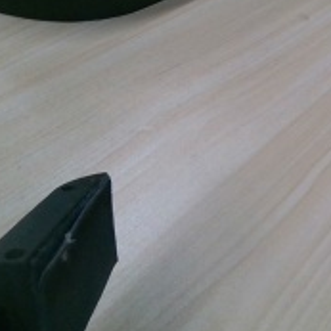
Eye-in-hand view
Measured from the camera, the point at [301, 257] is 6.2 inches away.
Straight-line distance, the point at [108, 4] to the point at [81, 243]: 5.8 inches.
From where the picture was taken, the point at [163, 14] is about 8.4 inches away.
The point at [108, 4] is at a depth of 7.9 inches.
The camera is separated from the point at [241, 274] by 5.9 inches.
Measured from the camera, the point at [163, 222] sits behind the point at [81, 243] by 2.9 inches.
